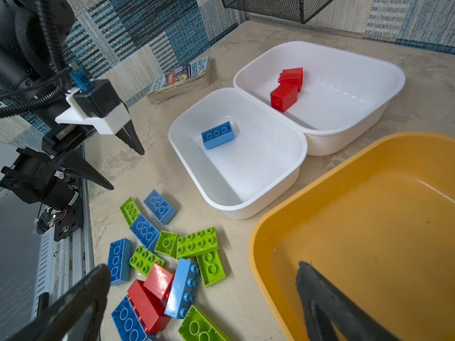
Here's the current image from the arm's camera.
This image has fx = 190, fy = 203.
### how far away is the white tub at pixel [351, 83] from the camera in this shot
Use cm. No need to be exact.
roughly 33 cm

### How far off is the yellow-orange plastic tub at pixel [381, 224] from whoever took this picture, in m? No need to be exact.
roughly 0.23 m

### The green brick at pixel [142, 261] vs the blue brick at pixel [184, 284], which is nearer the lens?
the blue brick

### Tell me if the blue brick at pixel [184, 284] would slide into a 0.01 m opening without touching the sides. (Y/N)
N

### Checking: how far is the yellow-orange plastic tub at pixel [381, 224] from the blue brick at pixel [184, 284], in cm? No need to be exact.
roughly 25 cm

